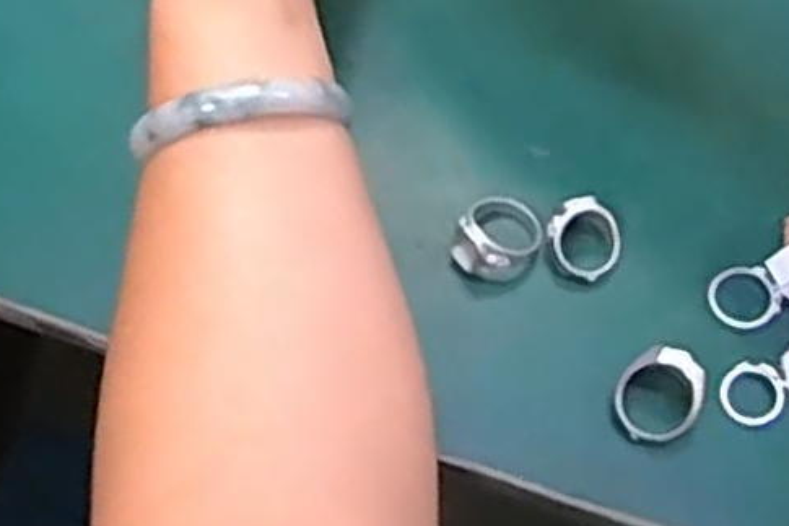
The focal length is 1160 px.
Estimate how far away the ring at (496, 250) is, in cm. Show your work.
Opposite edges: (451, 241), (543, 241)
Actual size ≈ 3.0 cm
Apparent size = 543 − 451 = 92 px
Distance from the camera = focal length × actual size ÷ apparent size = 1160 × 3.0 ÷ 92 = 37.8 cm
